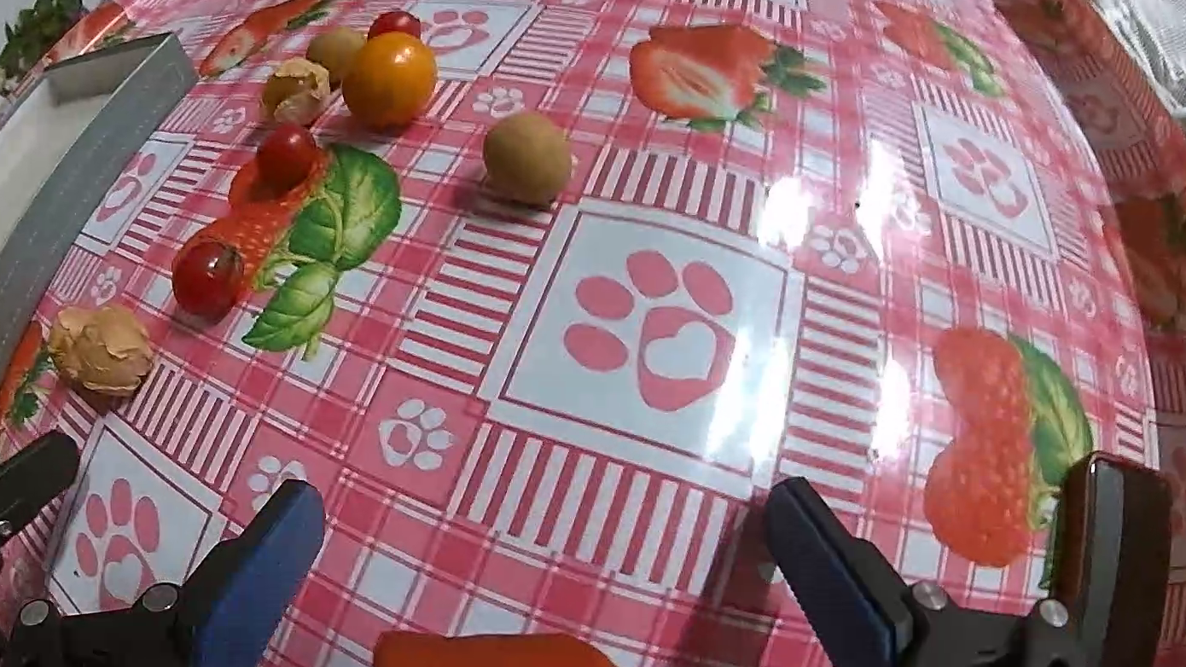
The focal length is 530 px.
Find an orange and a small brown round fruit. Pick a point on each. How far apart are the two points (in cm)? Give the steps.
Orange: at (392, 78), depth: about 15.8 cm
Small brown round fruit: at (529, 162), depth: about 14.1 cm
Gap across the image: about 6.1 cm
Depth gap = 15.8 - 14.1 = 1.7 cm
Straight-line distance = sqrt(gap across the image^2 + depth gap^2) = sqrt(6.1^2 + 1.7^2) = 6.3 cm
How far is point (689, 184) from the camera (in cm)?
15.5
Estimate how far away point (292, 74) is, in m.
0.167
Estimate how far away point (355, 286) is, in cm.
14.7
